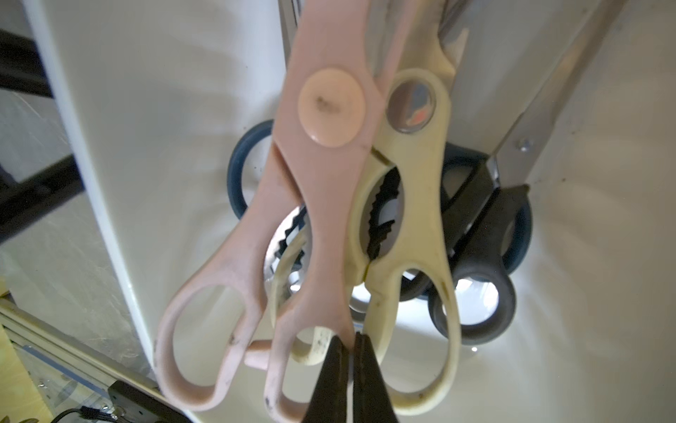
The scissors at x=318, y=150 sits 73mm from the gripper's fingertips.
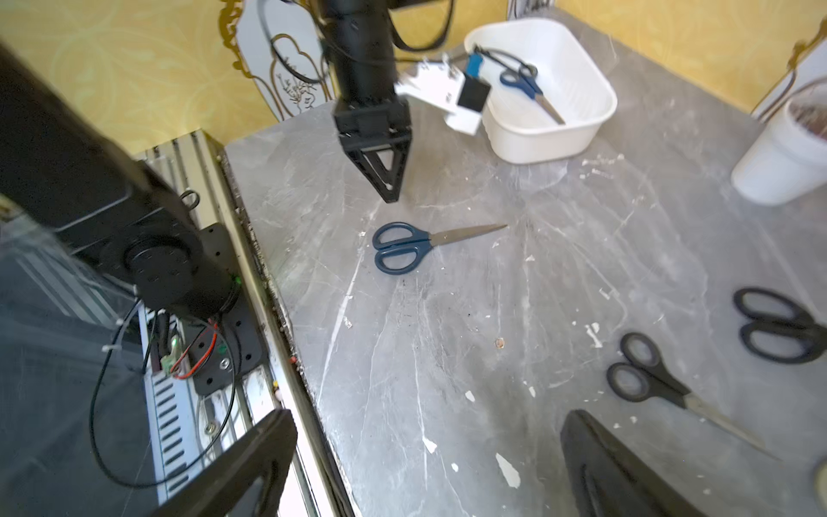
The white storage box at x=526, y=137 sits 363mm from the gripper's fingertips.
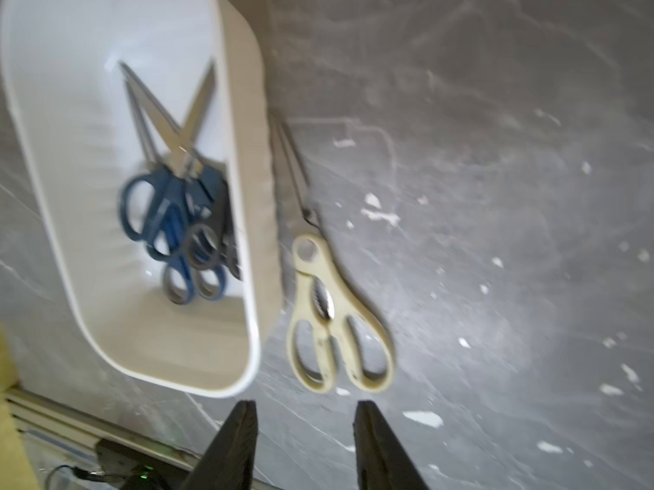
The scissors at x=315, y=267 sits 129mm from the gripper's fingertips.
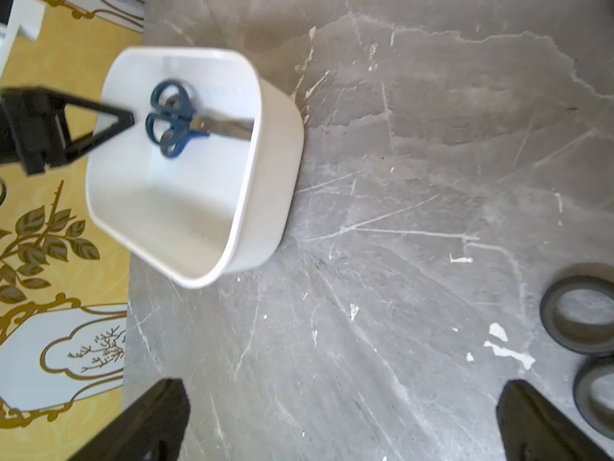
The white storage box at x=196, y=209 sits 294mm from the gripper's fingertips.
